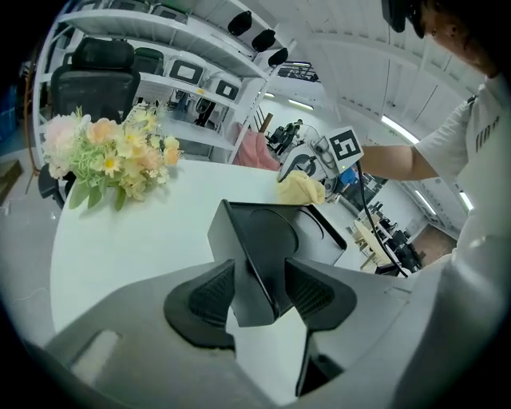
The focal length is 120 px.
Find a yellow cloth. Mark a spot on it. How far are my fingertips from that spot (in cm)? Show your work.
Where the fingertips would meet: pixel (264, 257), depth: about 11.0 cm
Yellow cloth: pixel (297, 189), depth: about 25.8 cm
Ahead = object depth - fingertip depth = 25.8 - 11.0 = 14.8 cm
Right of the fingertips: about 8.3 cm
Down from the fingertips: about -7.9 cm
Total distance = sqrt(ahead^2 + right^2 + down^2) = sqrt(14.8^2 + 8.3^2 + (-7.9)^2) = 18.7 cm
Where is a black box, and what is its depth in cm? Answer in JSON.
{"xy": [259, 236], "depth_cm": 12.1}
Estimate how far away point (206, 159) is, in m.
1.761
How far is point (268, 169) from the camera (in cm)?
187.9
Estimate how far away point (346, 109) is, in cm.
237.5
